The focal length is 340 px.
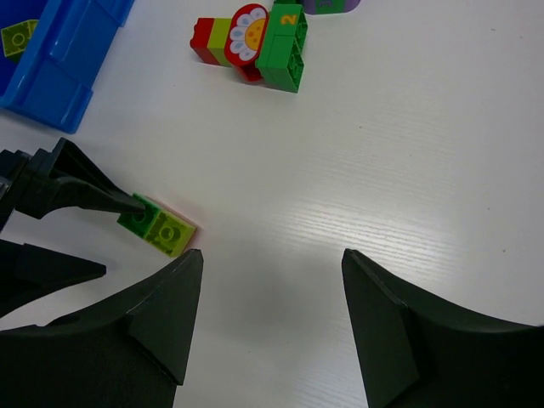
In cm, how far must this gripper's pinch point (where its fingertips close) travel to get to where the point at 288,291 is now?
17.9

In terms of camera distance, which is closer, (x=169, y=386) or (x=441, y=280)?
(x=169, y=386)

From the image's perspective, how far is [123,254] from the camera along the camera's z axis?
0.344 meters

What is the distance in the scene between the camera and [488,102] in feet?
1.032

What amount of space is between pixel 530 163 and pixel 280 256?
0.246 m

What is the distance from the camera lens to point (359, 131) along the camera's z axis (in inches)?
12.89

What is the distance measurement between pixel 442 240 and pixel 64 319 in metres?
0.304

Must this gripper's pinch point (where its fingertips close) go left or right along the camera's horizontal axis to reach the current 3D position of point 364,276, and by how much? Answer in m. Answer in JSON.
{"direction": "right", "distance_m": 0.032}

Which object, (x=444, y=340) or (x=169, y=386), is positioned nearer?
(x=444, y=340)

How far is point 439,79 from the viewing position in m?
0.323

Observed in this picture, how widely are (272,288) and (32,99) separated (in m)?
0.288

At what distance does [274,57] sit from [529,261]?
11.49 inches

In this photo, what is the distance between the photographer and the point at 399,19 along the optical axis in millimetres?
336

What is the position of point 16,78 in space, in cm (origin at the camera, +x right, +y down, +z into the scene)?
(-22.9, -11.4, 29.0)

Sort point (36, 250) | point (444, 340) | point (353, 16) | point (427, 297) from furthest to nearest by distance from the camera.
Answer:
point (353, 16), point (36, 250), point (427, 297), point (444, 340)

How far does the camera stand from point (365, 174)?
322 millimetres

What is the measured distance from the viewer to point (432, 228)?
30.8cm

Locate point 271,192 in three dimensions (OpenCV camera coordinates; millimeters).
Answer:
(-7, -16, 332)

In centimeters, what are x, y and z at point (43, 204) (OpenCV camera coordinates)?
(-12.6, -0.2, 17.8)

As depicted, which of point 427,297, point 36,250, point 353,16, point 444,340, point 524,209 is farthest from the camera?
point 353,16

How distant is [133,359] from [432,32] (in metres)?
0.378

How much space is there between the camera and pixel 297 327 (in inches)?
12.32

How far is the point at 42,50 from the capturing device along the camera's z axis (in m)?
0.298

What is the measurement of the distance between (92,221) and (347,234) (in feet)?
0.873

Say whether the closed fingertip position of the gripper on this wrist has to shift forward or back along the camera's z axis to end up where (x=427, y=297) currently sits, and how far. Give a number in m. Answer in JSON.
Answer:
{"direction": "back", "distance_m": 0.059}

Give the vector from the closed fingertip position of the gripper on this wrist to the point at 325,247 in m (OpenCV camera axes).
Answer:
(0.047, 0.016, 0.170)
